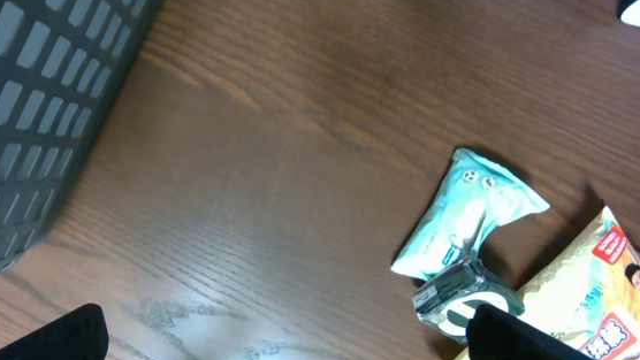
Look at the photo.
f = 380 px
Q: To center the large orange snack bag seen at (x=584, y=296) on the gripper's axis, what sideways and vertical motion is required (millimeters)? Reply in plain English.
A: The sideways and vertical offset from the gripper's axis to the large orange snack bag seen at (x=584, y=296) is 236mm to the right and 126mm down.
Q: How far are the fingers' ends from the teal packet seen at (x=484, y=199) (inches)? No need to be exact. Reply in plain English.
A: Measured from the fingertips, the teal packet seen at (x=484, y=199) is 11in away.
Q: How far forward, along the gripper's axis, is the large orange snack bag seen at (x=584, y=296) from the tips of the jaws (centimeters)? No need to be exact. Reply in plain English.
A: Measured along the approach axis, the fingertips are short of the large orange snack bag seen at (x=584, y=296) by 16cm.
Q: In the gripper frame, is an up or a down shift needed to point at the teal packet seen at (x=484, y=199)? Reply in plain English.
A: To aim directly at the teal packet seen at (x=484, y=199), the end effector must shift, in its own frame, down.
